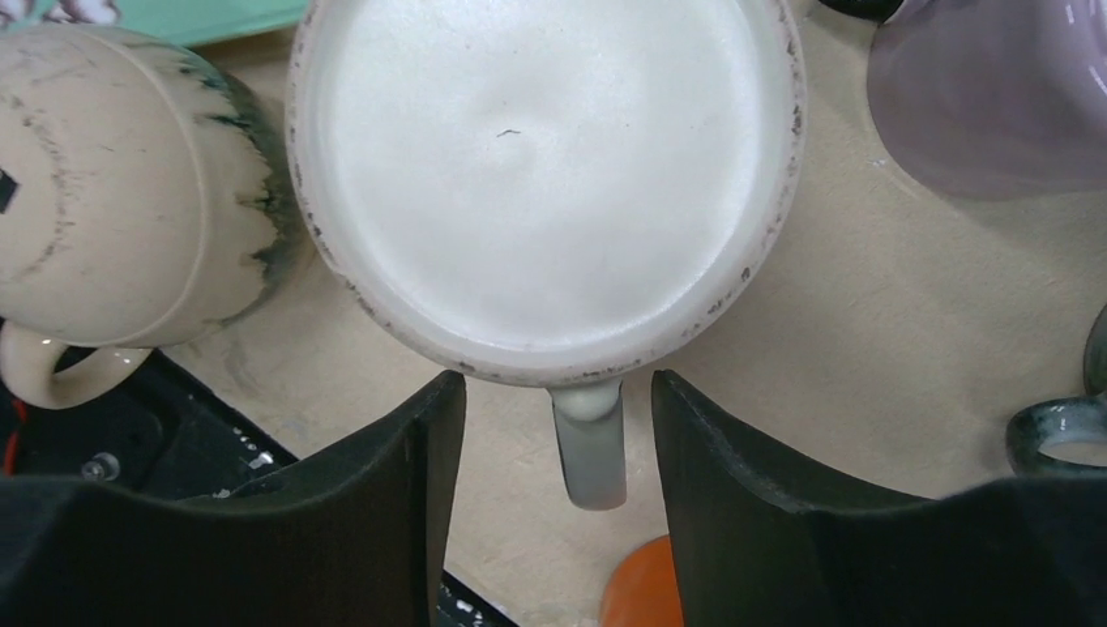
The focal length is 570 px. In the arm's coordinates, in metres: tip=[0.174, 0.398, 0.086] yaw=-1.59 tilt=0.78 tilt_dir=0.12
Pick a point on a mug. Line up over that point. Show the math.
Mug: at (542, 183)
Spot straight below the gripper: (558, 380)
Offset right in the image ≈ 0.001 m
Offset up in the image ≈ 0.047 m
Image right, in the arm's axes = (cos(yaw), sin(yaw)) = (cos(-1.59), sin(-1.59)) = (-0.019, -1.000)
Image up, in the arm's axes = (-sin(yaw), cos(yaw)) = (1.000, -0.019)
Move = offset right * image right + offset up * image up = 0.001 * (-0.019, -1.000) + 0.047 * (1.000, -0.019) = (0.047, -0.002) m
New position = tip + move = (0.174, 0.398) + (0.047, -0.002) = (0.221, 0.396) m
Distance to move = sqrt(0.047^2 + (-0.002)^2) = 0.047 m
Lined up before the move (within 0.02 m)? 0.047 >= 0.02, so no
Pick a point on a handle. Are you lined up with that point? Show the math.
Handle: at (590, 451)
Spot straight below the gripper: (558, 380)
Offset right in the image ≈ 0.009 m
Offset up in the image ≈ -0.014 m
Image right, in the arm's axes = (cos(yaw), sin(yaw)) = (cos(-1.59), sin(-1.59)) = (-0.019, -1.000)
Image up, in the arm's axes = (-sin(yaw), cos(yaw)) = (1.000, -0.019)
Move = offset right * image right + offset up * image up = 0.009 * (-0.019, -1.000) + (-0.014) * (1.000, -0.019) = (-0.014, -0.009) m
New position = tip + move = (0.174, 0.398) + (-0.014, -0.009) = (0.160, 0.389) m
Distance to move = sqrt((-0.014)^2 + (-0.009)^2) = 0.017 m
Lined up (within 0.02 m)? 0.017 < 0.02, so yes
